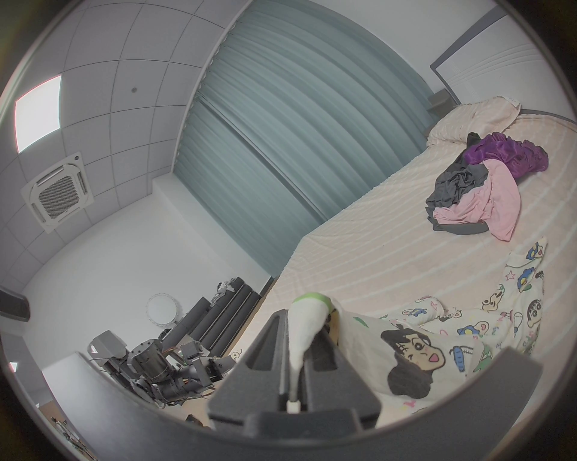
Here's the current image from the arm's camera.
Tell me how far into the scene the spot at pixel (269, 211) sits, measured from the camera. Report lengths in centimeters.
209.9

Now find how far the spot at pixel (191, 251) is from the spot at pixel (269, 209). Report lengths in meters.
1.651

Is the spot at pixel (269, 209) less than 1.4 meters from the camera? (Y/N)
N

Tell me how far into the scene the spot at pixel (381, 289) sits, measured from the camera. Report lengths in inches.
16.8

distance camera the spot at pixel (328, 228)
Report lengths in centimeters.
133.1

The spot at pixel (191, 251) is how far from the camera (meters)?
2.480

